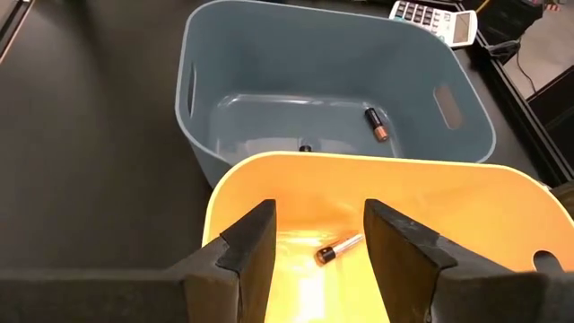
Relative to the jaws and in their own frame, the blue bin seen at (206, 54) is 9.6 centimeters left, 5.5 centimeters up and 22.6 centimeters forward.
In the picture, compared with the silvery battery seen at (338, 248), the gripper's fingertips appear higher.
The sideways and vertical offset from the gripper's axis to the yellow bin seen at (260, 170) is 3.0 centimeters left and 2.4 centimeters down.
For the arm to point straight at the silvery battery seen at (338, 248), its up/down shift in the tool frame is 12.6 centimeters down.
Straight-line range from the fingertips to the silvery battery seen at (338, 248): 19.6 centimeters.
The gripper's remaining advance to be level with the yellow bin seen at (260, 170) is 9.8 centimeters.
